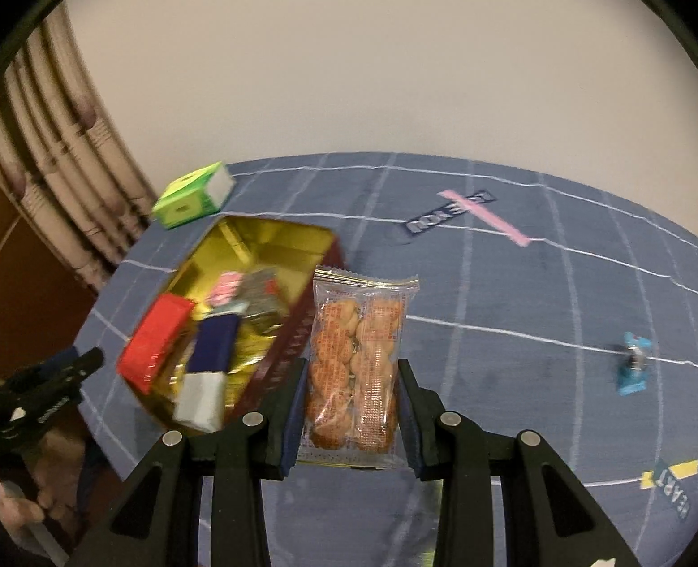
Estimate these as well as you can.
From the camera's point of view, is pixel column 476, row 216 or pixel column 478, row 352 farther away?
Pixel column 476, row 216.
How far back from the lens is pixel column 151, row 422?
Roughly 21.6 cm.
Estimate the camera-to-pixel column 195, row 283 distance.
Roughly 30.7 cm.
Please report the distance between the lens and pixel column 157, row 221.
Roughly 49.6 cm.
